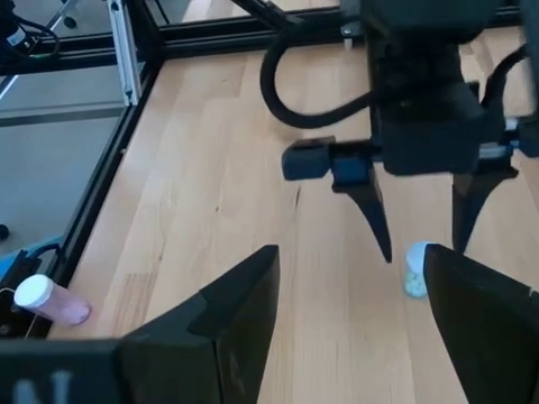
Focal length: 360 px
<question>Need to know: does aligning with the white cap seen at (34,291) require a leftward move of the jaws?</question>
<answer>yes</answer>
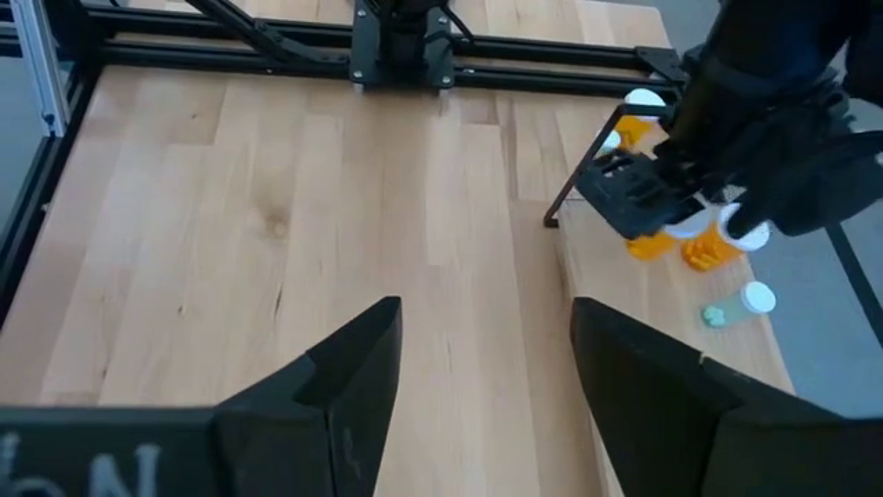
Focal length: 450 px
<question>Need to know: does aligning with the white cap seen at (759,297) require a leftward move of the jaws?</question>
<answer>no</answer>
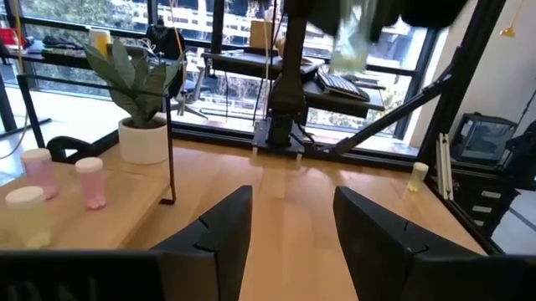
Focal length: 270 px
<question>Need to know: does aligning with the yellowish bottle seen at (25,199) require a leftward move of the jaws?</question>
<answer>yes</answer>
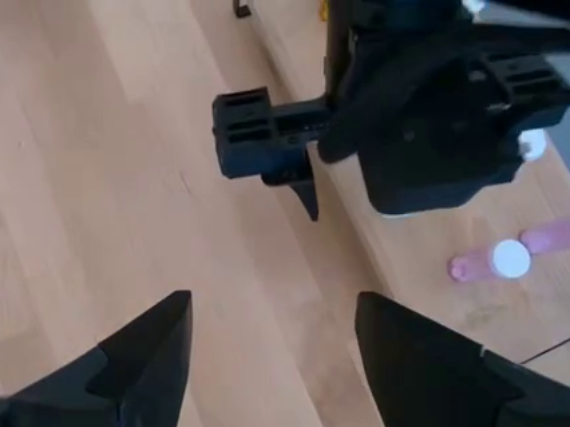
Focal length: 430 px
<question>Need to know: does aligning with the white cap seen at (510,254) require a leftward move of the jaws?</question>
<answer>no</answer>
